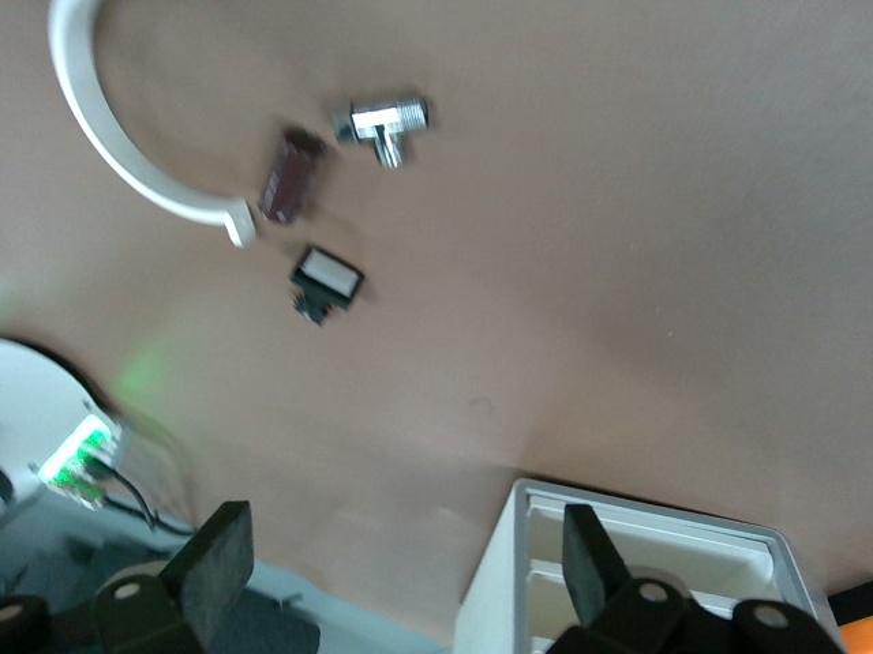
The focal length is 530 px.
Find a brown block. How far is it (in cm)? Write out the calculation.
Position in the image: (285, 177)
Edges: (278, 222), (308, 131)
Size in the image = sqrt((308 - 278)**2 + (222 - 131)**2) = 96 px
Actual size ~ 6.5 cm
Depth = focal length * actual size / size in the image = 530 * 6.5 / 96 = 35.9 cm
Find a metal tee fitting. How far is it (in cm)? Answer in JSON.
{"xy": [385, 126], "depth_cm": 32.1}
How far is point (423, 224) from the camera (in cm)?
38.3
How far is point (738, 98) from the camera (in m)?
0.30
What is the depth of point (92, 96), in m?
0.35
